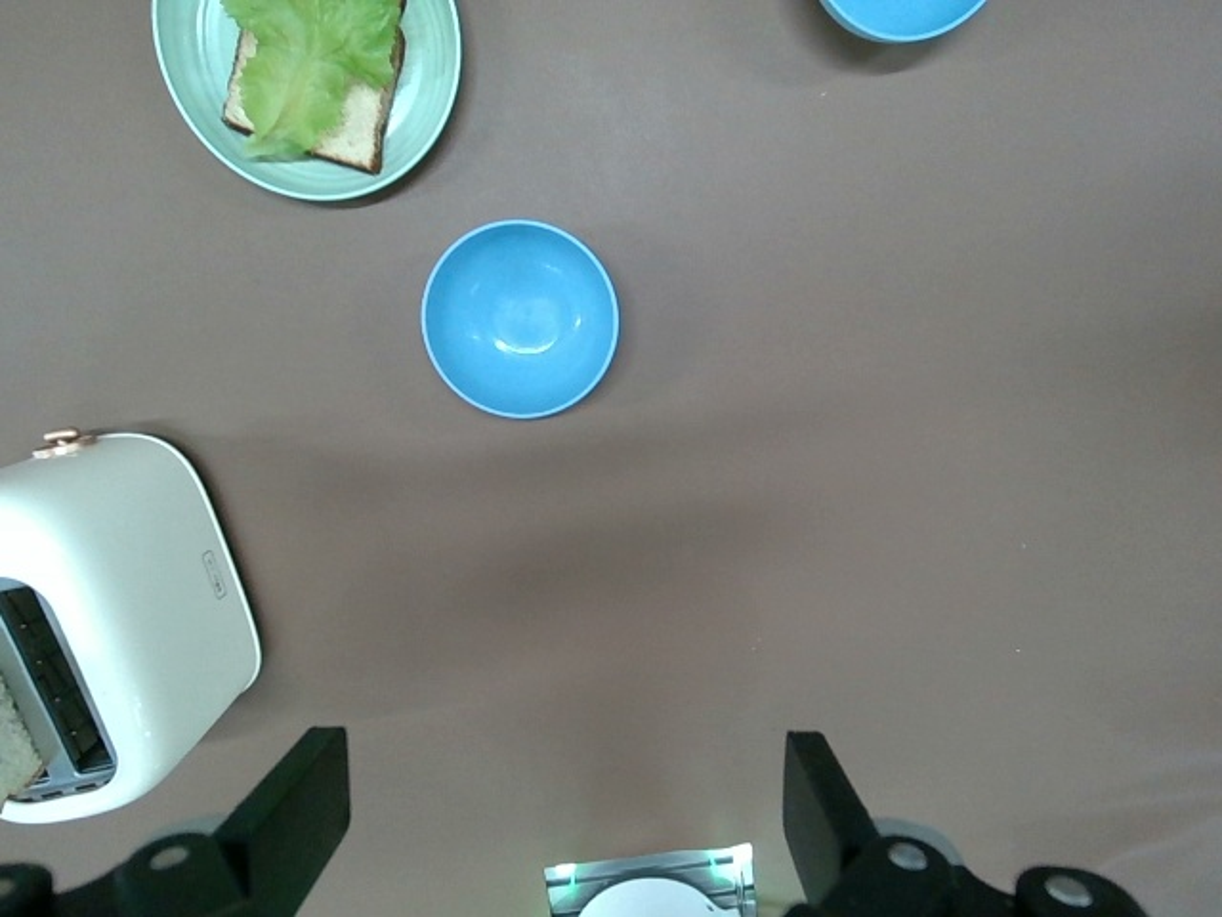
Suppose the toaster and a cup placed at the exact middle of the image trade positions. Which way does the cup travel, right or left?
Left.

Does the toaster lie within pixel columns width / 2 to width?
No.

